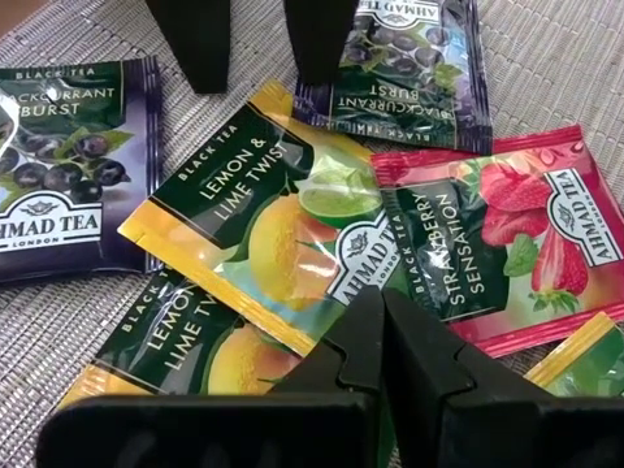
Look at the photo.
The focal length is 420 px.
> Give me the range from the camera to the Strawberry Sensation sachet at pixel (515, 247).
It's roughly 11.7 centimetres from the lens.
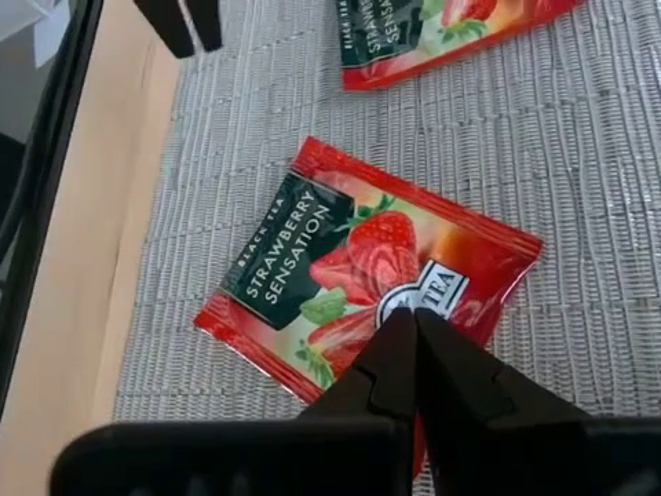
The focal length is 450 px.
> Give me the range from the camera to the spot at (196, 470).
It's roughly 3.6 centimetres from the lens.
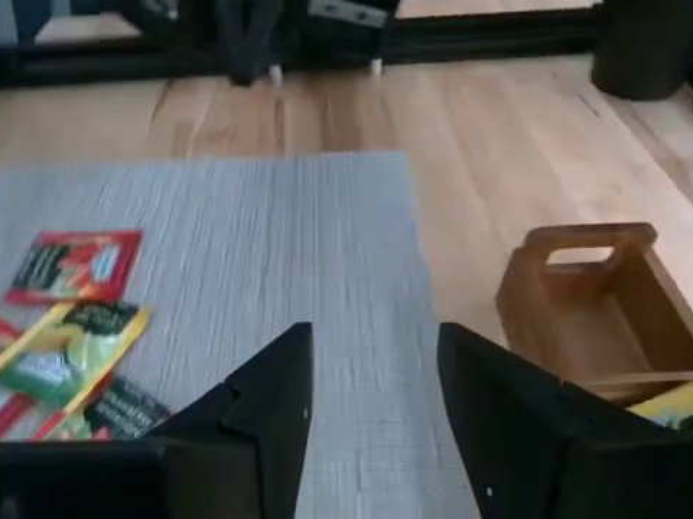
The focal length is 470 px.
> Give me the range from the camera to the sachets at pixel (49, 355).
It's roughly 27.3 centimetres from the lens.
